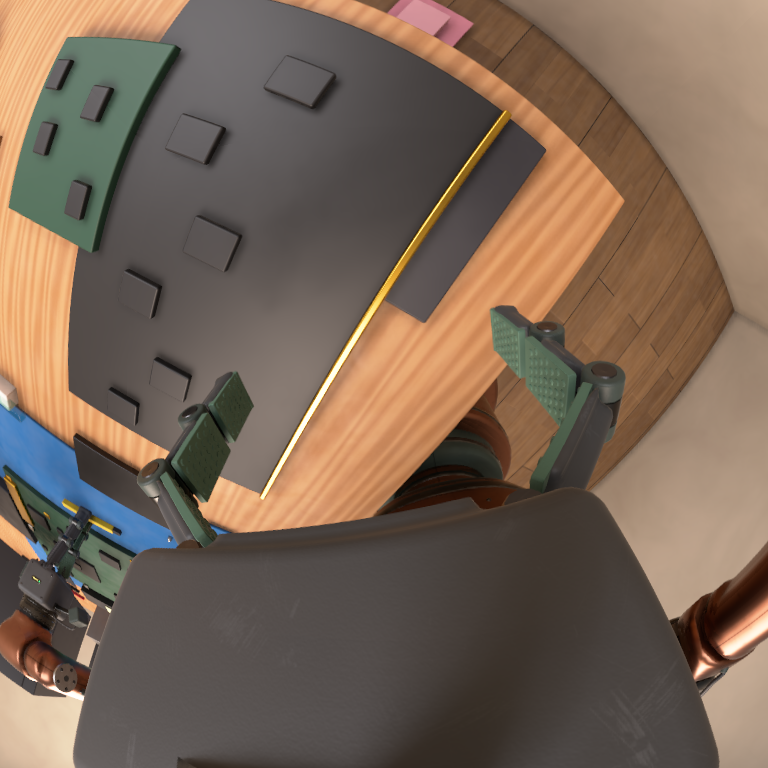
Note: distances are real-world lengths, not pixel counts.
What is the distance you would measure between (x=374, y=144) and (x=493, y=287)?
0.140 metres

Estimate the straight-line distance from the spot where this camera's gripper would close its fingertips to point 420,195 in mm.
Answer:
122

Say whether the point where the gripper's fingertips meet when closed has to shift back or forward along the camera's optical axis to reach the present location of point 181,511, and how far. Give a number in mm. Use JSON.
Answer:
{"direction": "back", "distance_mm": 88}

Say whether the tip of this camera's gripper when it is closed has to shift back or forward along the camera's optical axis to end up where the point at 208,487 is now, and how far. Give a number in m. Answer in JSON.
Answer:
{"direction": "back", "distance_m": 0.049}

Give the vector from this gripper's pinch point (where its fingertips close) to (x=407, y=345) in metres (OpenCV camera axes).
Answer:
(0.030, -0.018, 0.095)

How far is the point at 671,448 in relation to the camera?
1.206m

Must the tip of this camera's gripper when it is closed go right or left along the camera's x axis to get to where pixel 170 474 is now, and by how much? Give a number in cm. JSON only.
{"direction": "left", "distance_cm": 7.2}

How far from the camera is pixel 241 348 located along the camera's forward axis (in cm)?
24.4

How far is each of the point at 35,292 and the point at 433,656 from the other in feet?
1.456

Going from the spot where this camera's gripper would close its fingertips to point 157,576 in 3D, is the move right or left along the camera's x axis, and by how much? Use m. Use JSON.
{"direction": "left", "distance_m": 0.031}

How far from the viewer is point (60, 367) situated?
248 millimetres

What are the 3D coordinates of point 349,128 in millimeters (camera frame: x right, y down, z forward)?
(-23, -167, 168)

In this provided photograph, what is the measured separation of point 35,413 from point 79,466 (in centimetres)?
10.8

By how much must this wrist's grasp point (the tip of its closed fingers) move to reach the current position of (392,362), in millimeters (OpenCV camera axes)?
(18, -5, 102)

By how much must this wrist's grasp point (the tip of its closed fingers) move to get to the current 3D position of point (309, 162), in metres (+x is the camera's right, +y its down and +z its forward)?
(-0.039, -0.133, 0.009)

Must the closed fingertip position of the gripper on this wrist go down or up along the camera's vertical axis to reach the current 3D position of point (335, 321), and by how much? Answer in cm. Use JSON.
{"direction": "up", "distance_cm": 3.3}

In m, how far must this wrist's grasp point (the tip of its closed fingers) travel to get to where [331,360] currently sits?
0.090

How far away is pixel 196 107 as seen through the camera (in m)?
0.145

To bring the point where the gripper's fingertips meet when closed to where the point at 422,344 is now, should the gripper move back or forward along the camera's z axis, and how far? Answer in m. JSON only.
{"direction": "forward", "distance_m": 0.095}

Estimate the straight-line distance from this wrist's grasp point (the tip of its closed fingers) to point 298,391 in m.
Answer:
0.117
